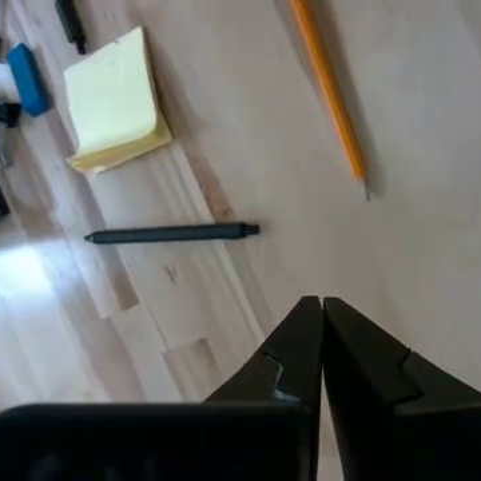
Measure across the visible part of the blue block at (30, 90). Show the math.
True size ≈ 5.2 cm
Endpoints: (16, 46), (39, 115)
Apparent size = √((39 - 16)² + (115 - 46)²) = 73 px
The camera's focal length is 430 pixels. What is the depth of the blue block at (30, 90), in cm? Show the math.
Distance from the camera = focal length · true size / apparent size = 430 · 5.2 / 73 = 30.6 cm
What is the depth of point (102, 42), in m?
0.294
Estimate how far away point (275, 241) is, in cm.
26.5
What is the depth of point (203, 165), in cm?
27.7
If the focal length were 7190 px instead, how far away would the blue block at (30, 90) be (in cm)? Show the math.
Distance from the camera = focal length · true size / apparent size = 7190 · 5.2 / 73 = 512.2 cm
